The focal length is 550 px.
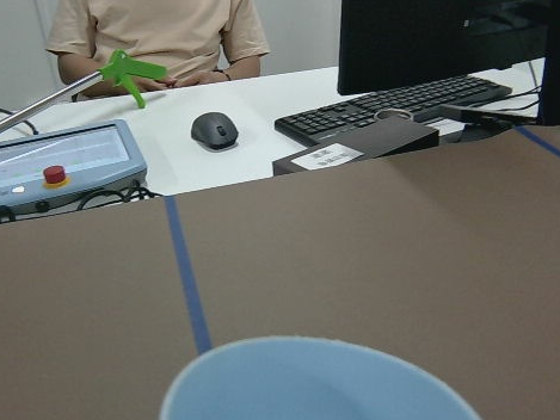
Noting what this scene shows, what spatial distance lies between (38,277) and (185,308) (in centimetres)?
13.2

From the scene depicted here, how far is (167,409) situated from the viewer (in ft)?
0.53

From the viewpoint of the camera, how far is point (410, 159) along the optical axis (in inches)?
23.28

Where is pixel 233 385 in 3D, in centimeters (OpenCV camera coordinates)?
(-1.5, 5.7, 18.3)

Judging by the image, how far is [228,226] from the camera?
49.0cm

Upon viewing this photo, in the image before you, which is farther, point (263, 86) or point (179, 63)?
point (179, 63)

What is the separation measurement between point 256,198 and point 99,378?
239 mm

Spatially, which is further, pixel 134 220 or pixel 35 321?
pixel 134 220

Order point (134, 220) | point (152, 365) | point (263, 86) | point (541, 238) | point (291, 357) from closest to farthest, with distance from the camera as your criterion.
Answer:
point (291, 357), point (152, 365), point (541, 238), point (134, 220), point (263, 86)

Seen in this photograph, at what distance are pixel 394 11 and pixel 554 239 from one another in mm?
333

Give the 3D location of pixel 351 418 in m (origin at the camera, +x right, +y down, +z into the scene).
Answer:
(0.024, 0.070, 0.191)

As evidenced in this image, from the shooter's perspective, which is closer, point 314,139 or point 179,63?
point 314,139

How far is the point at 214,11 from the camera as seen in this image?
141.2 centimetres

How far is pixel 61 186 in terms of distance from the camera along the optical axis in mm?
719

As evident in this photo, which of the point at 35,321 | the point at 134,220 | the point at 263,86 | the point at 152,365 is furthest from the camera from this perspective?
the point at 263,86

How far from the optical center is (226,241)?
1.538ft

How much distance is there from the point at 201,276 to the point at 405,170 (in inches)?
10.02

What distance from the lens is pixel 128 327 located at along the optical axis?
1.248ft

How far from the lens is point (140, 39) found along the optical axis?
1.35 metres

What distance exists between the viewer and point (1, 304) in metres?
0.41

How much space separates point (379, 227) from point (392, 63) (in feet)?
0.95

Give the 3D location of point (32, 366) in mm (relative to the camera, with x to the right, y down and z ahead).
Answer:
(-158, 101, 352)

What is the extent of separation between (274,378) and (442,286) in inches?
9.78
